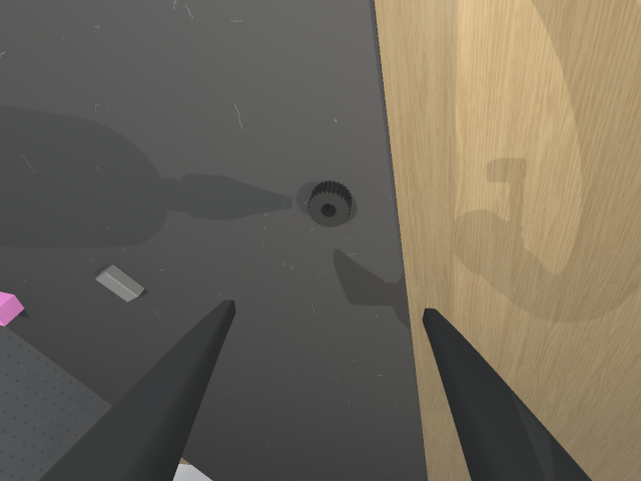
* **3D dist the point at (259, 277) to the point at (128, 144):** 161 millimeters
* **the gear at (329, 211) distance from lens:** 245 millimeters
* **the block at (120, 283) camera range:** 342 millimeters
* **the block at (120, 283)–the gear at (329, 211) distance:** 254 millimeters
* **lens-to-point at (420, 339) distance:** 1855 millimeters
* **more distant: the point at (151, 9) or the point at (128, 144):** the point at (128, 144)
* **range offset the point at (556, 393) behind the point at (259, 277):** 1667 millimeters
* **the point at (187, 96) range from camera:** 215 millimeters
